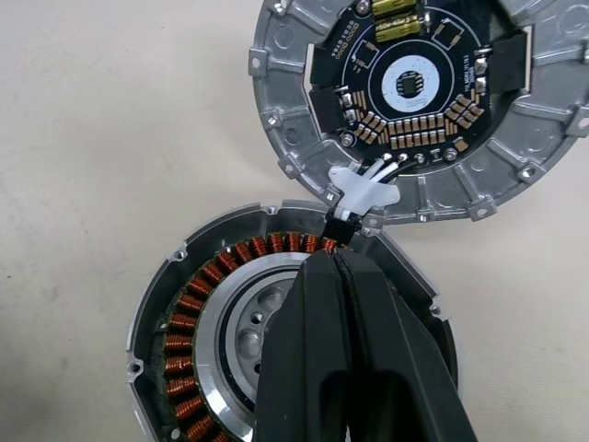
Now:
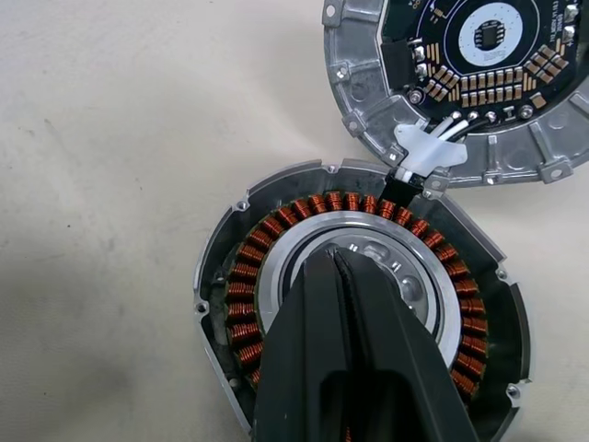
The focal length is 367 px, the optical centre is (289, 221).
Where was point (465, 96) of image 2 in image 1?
[393, 139]
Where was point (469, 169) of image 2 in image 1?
[403, 208]
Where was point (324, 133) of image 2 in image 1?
[273, 164]
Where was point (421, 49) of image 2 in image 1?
[348, 95]
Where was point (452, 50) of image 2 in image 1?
[377, 97]
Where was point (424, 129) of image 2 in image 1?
[357, 171]
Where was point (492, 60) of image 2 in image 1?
[415, 107]
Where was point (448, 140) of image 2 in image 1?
[380, 181]
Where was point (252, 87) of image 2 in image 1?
[202, 118]
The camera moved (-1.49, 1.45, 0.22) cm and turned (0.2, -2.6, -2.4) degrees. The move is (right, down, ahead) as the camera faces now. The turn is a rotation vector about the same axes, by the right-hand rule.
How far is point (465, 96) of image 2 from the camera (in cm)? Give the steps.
Same point in image 1: (393, 139)
Lens distortion: small
With the camera's turn undone = (393, 139) rotated by (-0.2, 2.6, 2.4) degrees = (415, 144)
Parallax in x = 415 - 465 = -50 px
Pixels from centre = 415 - 289 = 126 px
Depth = (focal length * move right - pixels from centre * move ahead) / parallax = (367 * (-1.49) - 126 * 0.22) / (-50) = (-546.83 - 27.72) / (-50) = -574.55 / (-50) = 11.5 cm
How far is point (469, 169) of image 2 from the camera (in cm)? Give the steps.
Same point in image 1: (403, 208)
Lens distortion: small
With the camera's turn undone = (403, 208) rotated by (-0.2, 2.6, 2.4) degrees = (422, 214)
Parallax in x = 422 - 469 = -47 px
Pixels from centre = 422 - 289 = 133 px
Depth = (focal length * move right - pixels from centre * move ahead) / parallax = (367 * (-1.49) - 133 * 0.22) / (-47) = (-546.83 - 29.26) / (-47) = -576.09 / (-47) = 12.3 cm
